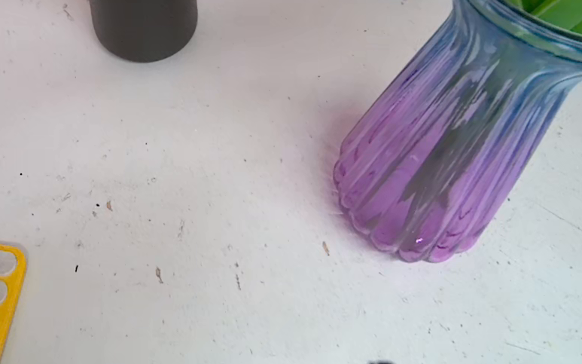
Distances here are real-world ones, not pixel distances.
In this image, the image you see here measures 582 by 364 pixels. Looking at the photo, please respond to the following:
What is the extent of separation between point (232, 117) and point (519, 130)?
0.215 meters

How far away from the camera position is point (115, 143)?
39.3 centimetres

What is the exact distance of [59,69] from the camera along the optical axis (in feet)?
1.355

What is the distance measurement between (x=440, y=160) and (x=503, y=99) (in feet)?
0.172

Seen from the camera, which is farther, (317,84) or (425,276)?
(317,84)

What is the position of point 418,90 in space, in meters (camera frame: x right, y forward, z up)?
(0.065, 0.292, 0.048)

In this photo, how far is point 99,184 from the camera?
1.232 feet

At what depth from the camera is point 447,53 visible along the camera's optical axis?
0.266 meters

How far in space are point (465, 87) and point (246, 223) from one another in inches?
7.14

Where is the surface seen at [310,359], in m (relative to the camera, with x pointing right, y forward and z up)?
(0.007, 0.354, -0.104)

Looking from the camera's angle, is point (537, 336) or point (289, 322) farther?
point (537, 336)

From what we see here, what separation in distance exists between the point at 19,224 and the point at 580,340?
0.389m

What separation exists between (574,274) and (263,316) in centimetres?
21.8

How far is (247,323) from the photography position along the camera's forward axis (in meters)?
0.355

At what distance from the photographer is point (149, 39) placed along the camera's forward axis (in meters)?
0.405

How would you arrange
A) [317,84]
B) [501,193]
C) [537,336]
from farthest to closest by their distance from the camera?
[317,84], [537,336], [501,193]

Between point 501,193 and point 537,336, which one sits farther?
point 537,336

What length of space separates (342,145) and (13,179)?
0.834ft

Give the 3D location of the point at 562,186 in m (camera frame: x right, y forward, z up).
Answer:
(0.197, 0.443, 0.002)

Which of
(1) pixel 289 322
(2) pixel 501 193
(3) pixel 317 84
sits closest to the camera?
(2) pixel 501 193

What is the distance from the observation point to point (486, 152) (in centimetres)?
29.0

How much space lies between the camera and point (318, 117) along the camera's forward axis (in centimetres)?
43.5

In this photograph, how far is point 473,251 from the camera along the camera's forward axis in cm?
40.7
